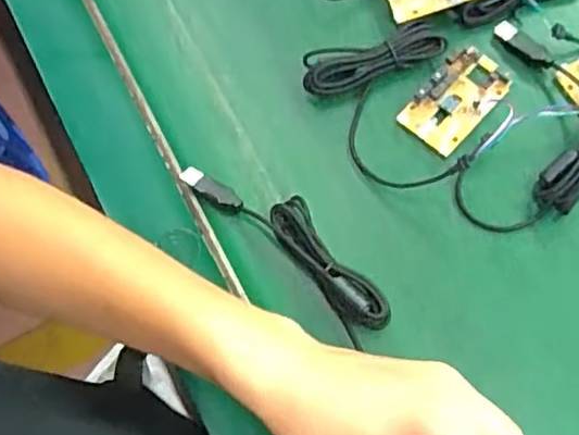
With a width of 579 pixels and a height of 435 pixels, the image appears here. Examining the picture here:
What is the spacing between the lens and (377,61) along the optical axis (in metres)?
0.468

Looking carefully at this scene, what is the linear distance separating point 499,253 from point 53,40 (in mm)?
347

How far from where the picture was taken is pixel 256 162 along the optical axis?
1.497 feet

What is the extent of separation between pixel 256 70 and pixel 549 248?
23.5cm

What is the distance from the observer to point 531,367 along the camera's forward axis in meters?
0.389

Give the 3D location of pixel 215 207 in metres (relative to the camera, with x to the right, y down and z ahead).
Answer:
(-0.048, -0.006, 0.445)

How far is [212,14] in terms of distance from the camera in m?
0.499

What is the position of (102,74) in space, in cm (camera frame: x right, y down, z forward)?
(-13.2, -10.0, 48.6)

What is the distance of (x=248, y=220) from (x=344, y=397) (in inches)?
6.52

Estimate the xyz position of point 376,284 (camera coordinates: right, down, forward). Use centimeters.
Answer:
(5.5, 4.2, 40.6)

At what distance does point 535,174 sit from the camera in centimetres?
43.9

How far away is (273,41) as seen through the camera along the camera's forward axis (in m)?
0.483

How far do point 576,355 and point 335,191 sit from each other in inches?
7.26

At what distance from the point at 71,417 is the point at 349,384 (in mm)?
163

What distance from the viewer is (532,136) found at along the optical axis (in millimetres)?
443

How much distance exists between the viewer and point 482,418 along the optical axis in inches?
11.93

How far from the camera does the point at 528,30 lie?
0.480 meters
